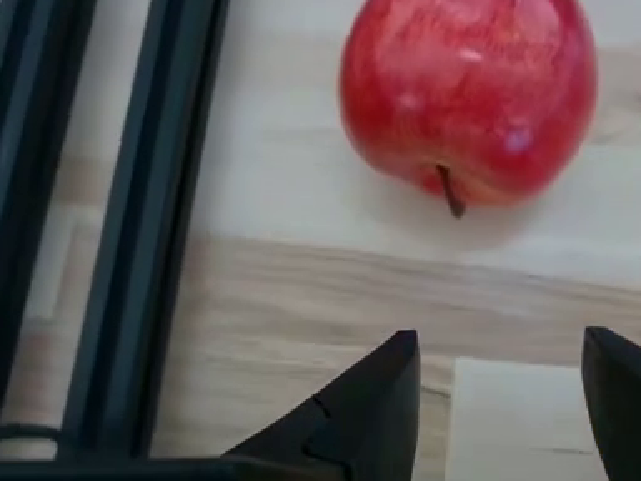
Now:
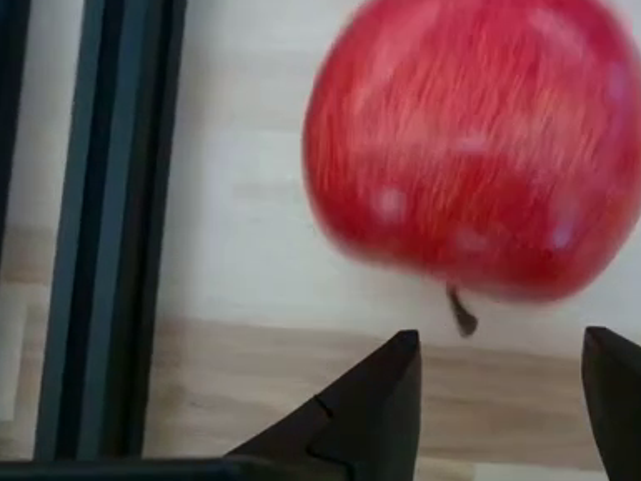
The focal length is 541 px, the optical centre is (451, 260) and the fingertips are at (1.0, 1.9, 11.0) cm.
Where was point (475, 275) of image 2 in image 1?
[466, 161]
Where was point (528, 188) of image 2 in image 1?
[508, 97]
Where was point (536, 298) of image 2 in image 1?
[510, 189]
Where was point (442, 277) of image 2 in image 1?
[442, 157]
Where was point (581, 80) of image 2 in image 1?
[546, 26]
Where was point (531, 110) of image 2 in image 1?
[512, 45]
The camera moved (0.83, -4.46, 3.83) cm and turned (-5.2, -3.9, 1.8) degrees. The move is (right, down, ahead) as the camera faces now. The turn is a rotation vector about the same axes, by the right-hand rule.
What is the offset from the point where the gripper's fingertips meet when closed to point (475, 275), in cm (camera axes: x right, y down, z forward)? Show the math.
Same point in image 1: (466, 161)
Lens distortion: small
Corrected for the turn = (466, 161) rotated by (5.2, 3.9, -1.8) degrees = (500, 108)
Disparity in y = 108 - 275 = -167 px
Pixels from centre = 108 - 260 = -152 px
Depth = (focal length * move down - pixels from centre * move ahead) / disparity = (541 * (-4.46) - (-152) * 3.83) / (-167) = (-2412.86 - (-582.16)) / (-167) = -1830.7 / (-167) = 11.0 cm
Right of the camera = (x - centre x) * depth / focal length = (475 - 451) * 11.0 / 541 = 0.5 cm
Down from the camera = (y - centre y) * depth / focal length = (275 - 260) * 11.0 / 541 = 0.3 cm
From the fingertips = (right, down, depth) - fingertips = (0.5, 0.3, 11.0) - (1.0, 1.9, 11.0) = (-0.5, -1.6, 0.0) cm
Between the fingers? maybe
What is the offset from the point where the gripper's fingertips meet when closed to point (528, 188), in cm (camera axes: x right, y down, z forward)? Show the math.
Same point in image 1: (508, 97)
Lens distortion: small
Corrected for the turn = (508, 97) rotated by (5.2, 3.9, -1.8) degrees = (542, 38)
Disparity in y = 38 - 188 = -150 px
Pixels from centre = 38 - 260 = -222 px
Depth = (focal length * move down - pixels from centre * move ahead) / disparity = (541 * (-4.46) - (-222) * 3.83) / (-150) = (-2412.86 - (-850.26)) / (-150) = -1562.6 / (-150) = 10.4 cm
Right of the camera = (x - centre x) * depth / focal length = (528 - 451) * 10.4 / 541 = 1.5 cm
Down from the camera = (y - centre y) * depth / focal length = (188 - 260) * 10.4 / 541 = -1.4 cm
From the fingertips = (right, down, depth) - fingertips = (1.5, -1.4, 10.4) - (1.0, 1.9, 11.0) = (0.5, -3.3, -0.6) cm
Between the fingers? no
